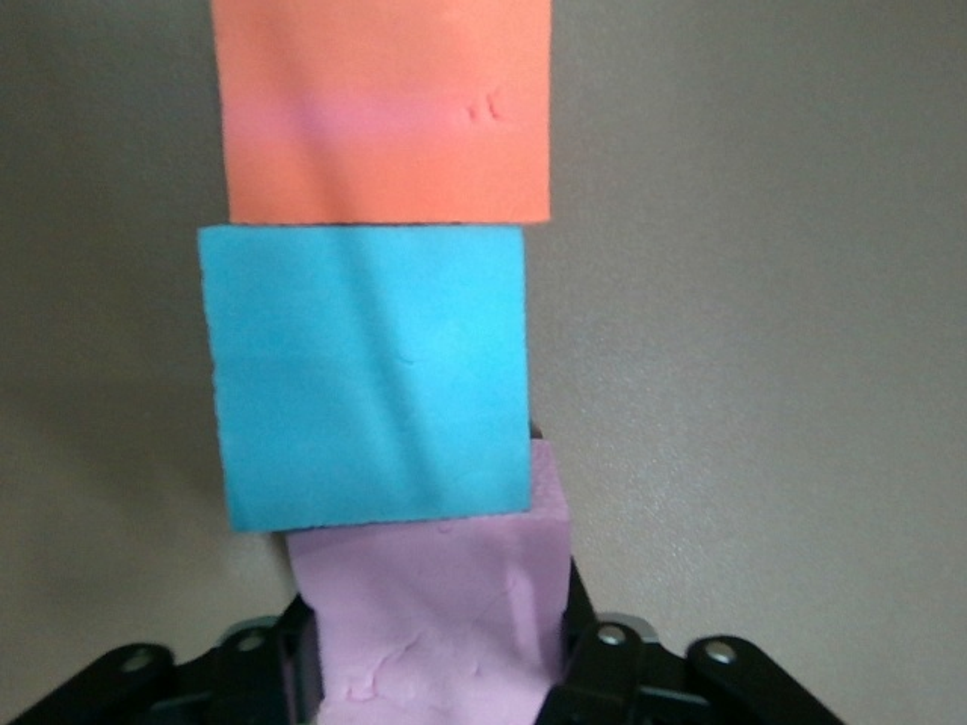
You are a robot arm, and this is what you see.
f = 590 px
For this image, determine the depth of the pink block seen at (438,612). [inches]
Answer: 4.7 in
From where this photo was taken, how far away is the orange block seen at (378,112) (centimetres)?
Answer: 10.5 cm
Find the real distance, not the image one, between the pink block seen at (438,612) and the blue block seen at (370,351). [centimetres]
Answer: 5.5 cm
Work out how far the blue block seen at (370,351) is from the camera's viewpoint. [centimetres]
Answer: 11.2 cm
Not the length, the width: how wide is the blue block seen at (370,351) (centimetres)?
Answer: 5.9 cm
